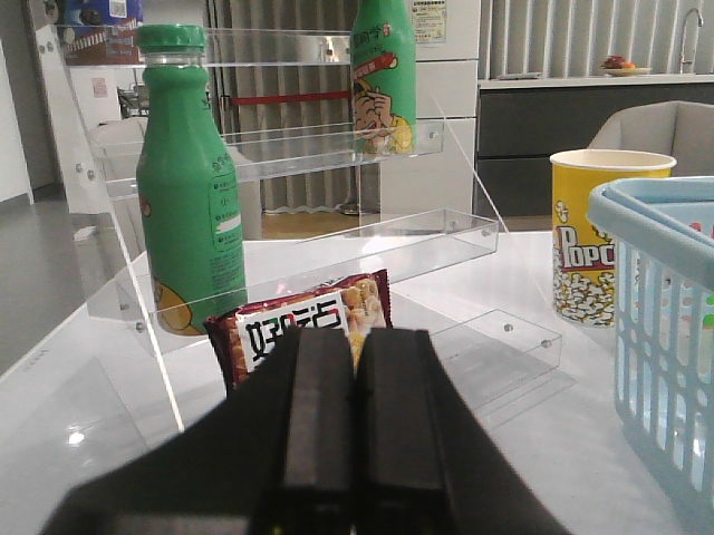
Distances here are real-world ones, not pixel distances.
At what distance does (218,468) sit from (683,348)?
1.095 ft

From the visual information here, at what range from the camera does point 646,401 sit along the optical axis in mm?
380

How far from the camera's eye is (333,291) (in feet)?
1.286

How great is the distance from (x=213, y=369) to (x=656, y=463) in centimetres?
38.3

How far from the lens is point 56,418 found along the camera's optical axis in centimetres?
46.8

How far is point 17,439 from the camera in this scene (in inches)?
17.35

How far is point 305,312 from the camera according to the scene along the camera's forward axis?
37.5 cm

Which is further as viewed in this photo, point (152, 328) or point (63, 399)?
point (63, 399)

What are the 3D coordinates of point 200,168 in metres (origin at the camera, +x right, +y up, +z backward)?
(-0.102, 0.048, -0.355)

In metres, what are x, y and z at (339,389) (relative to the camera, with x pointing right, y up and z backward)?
(-0.003, -0.025, -0.093)

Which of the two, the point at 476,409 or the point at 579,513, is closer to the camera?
the point at 579,513

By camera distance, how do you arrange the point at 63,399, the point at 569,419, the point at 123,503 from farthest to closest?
the point at 63,399 → the point at 569,419 → the point at 123,503

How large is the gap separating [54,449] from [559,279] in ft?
1.684

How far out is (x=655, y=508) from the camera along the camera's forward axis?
35.3 centimetres

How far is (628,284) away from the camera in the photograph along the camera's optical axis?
15.05 inches

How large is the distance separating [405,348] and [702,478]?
1.032ft

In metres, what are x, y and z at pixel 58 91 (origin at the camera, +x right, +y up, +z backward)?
(-0.247, 0.124, -0.455)

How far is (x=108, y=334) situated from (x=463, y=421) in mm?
616

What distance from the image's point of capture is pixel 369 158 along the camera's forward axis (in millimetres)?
534

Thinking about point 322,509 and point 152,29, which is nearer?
point 322,509

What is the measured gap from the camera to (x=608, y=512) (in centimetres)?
35.2

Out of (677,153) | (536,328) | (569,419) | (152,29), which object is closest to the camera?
(152,29)

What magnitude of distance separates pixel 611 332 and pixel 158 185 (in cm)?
48.0
